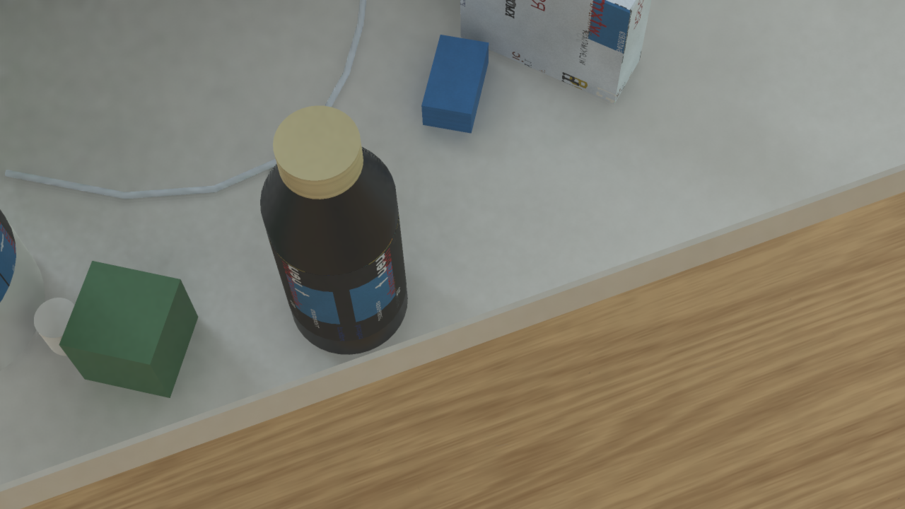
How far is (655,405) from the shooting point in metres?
1.32

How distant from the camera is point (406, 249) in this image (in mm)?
577

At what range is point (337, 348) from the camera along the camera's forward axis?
0.55 metres

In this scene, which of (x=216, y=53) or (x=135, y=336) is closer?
(x=135, y=336)

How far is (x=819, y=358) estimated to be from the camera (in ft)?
4.41

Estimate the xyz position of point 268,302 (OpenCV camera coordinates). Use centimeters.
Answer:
(-8.0, 2.1, 56.6)

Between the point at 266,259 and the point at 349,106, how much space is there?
86 millimetres

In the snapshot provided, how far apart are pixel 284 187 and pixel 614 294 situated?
7.58 inches

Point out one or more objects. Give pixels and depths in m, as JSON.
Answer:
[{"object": "cube", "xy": [130, 329], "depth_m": 0.520}]

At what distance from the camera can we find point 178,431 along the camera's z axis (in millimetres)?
547

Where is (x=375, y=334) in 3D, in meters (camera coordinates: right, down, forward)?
(-0.032, 0.033, 0.543)

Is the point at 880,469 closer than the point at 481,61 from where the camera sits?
No

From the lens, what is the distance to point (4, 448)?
539 mm

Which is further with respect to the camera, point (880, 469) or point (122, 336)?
point (880, 469)

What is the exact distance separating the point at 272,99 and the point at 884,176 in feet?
0.93

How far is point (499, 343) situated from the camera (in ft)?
4.45

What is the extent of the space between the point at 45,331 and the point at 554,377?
848mm

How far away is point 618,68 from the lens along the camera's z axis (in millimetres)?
583
